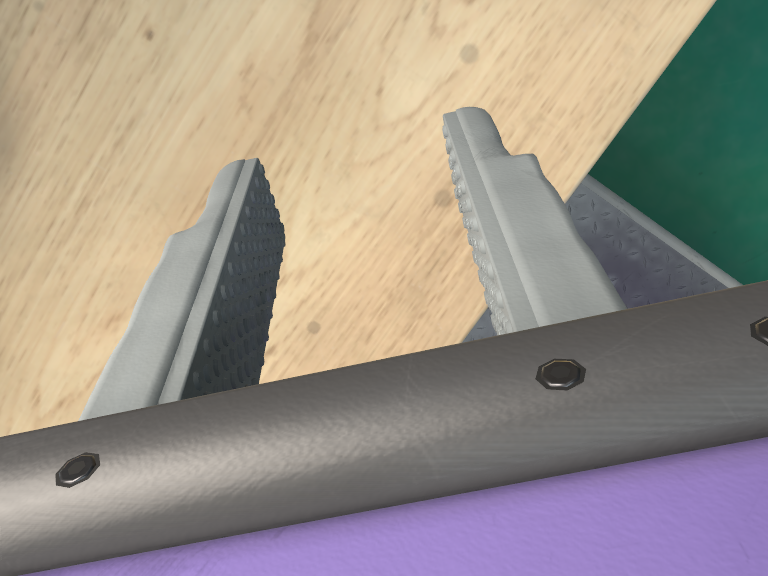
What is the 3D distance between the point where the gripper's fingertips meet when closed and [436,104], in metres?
0.27

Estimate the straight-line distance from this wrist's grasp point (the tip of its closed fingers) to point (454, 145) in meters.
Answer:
0.04

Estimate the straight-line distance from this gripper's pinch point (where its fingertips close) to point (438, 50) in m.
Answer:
0.27

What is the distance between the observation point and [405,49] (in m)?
0.42

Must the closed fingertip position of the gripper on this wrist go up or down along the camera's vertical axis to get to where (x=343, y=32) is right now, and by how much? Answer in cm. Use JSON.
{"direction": "up", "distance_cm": 12.3}

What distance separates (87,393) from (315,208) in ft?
0.66

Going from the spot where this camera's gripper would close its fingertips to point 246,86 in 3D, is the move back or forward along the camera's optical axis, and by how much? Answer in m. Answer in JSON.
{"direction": "forward", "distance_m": 0.242}

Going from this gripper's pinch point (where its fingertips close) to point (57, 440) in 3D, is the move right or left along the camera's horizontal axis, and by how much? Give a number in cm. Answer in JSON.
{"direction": "left", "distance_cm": 3.0}

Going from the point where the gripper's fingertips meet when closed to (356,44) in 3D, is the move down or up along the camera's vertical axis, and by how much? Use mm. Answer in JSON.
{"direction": "up", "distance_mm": 116}

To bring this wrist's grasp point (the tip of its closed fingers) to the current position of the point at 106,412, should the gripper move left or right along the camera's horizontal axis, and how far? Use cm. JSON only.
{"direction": "left", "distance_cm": 3.3}

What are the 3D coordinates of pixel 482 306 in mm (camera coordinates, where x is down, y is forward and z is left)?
(12, 475, -66)

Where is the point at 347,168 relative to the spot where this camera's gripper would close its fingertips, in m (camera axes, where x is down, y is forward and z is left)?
(-0.046, 0.259, 0.017)

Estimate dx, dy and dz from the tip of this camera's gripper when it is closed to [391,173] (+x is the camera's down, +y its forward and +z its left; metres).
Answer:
(-0.044, 0.262, -0.011)

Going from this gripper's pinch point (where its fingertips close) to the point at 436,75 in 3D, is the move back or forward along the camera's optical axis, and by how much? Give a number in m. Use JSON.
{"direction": "forward", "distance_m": 0.245}

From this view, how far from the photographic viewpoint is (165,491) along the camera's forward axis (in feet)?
0.22

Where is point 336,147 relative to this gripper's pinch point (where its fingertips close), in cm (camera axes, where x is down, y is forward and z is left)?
(-5.9, 25.5, 2.3)

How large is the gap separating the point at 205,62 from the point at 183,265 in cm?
32.2

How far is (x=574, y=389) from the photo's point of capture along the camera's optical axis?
0.07 metres

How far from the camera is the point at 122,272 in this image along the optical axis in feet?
1.50

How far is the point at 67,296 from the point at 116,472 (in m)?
0.43
